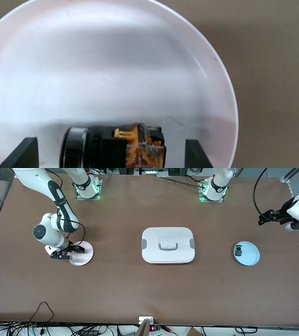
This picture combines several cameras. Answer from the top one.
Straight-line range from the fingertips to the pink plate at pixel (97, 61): 2.3 inches.
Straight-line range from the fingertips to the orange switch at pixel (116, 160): 0.4 inches.
